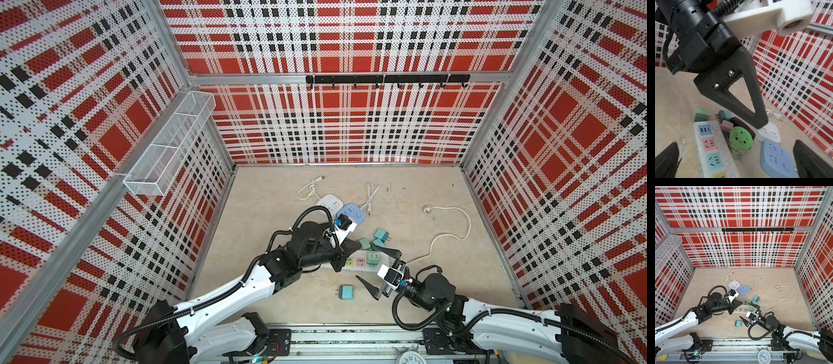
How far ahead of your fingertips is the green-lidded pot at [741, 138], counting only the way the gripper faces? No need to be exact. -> around 6 inches
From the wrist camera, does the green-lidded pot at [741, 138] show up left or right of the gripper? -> right
